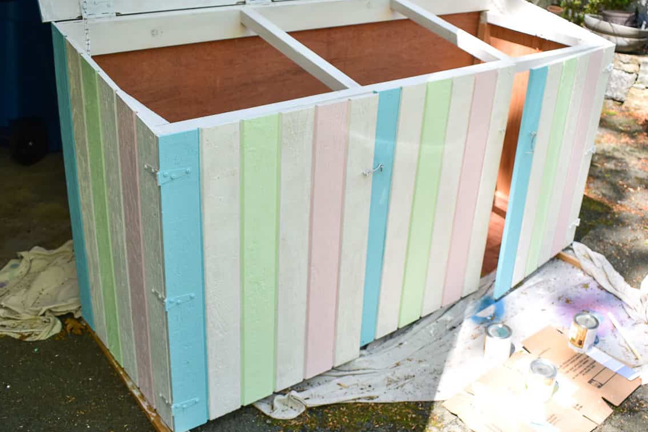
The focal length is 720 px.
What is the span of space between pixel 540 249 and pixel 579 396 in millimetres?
915

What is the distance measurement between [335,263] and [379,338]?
22.8 inches

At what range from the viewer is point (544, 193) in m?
3.37

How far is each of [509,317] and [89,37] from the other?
2152 mm

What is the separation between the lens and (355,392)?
283 centimetres

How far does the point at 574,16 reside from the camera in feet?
22.8

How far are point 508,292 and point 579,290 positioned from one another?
38cm

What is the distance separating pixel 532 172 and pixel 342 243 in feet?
3.48

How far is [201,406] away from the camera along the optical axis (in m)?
2.58

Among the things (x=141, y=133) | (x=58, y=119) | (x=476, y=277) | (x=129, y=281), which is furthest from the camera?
(x=58, y=119)

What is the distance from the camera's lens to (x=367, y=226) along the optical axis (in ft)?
8.91

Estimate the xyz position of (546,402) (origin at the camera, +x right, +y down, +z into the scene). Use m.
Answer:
(0.88, 0.74, 2.81)

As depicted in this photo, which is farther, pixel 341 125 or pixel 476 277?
pixel 476 277

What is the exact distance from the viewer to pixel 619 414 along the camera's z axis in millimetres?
2801

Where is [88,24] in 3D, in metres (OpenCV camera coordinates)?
(-0.84, -0.68, 2.61)

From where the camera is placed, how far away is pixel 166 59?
2961 mm

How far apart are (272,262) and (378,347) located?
0.82 m

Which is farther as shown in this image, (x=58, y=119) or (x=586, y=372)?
(x=58, y=119)

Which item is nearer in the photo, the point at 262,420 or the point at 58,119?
the point at 262,420

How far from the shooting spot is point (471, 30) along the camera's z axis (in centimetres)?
397

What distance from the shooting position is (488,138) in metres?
2.98

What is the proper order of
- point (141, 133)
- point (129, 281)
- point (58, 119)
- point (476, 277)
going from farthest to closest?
point (58, 119), point (476, 277), point (129, 281), point (141, 133)

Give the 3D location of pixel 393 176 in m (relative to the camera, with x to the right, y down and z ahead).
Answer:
(0.26, -0.15, 2.70)
